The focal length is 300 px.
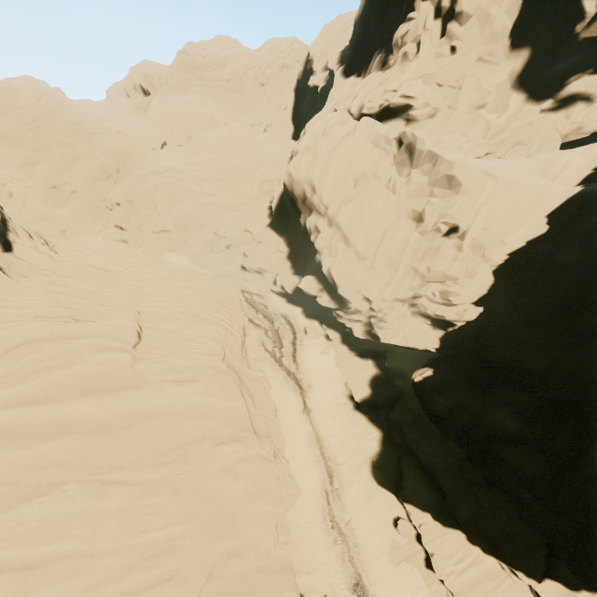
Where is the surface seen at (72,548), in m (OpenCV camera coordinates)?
(-6.19, 6.83, 8.17)

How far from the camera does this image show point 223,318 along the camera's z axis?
55.0ft

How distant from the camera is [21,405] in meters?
9.42

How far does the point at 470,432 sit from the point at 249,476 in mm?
12987

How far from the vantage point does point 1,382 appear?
31.6 ft

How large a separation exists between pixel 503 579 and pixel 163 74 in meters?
70.1

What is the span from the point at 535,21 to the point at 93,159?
42386 millimetres

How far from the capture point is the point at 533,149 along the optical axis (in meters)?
23.2

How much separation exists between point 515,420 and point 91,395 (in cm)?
1992

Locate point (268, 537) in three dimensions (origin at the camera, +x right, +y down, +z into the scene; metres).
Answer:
(-1.18, 9.32, 11.63)

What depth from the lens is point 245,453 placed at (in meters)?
11.9

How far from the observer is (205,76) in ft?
151

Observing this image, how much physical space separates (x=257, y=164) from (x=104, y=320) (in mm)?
30227

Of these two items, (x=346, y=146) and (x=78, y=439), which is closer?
(x=78, y=439)

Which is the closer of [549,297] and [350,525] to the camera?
[549,297]

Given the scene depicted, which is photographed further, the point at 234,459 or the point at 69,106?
the point at 69,106

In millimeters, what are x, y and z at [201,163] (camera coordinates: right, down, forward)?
(-12022, -16623, 36812)

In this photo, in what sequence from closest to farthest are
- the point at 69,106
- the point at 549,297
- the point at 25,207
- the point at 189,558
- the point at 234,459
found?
the point at 189,558
the point at 234,459
the point at 549,297
the point at 25,207
the point at 69,106

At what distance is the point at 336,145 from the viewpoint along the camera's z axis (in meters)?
21.5

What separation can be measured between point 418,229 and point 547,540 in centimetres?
1935

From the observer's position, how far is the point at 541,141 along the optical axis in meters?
23.1

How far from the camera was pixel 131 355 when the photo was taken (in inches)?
465

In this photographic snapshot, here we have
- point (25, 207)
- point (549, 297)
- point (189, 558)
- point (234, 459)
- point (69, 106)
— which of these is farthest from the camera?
point (69, 106)
